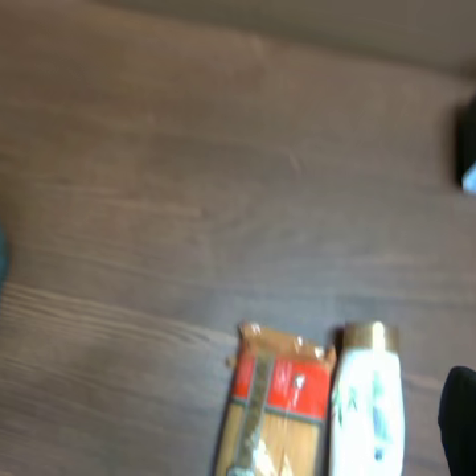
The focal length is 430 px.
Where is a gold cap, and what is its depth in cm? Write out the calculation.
Pixel: (373, 336)
Endpoints: (344, 334), (398, 337)
Span in the image = sqrt((398 - 344)^2 + (337 - 334)^2) = 54 px
True span: about 4.8 cm
Depth = focal length * true span / span in the image = 430 * 4.8 / 54 = 38.2 cm
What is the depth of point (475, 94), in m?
0.479
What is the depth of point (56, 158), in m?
0.480
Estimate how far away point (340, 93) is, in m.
0.522
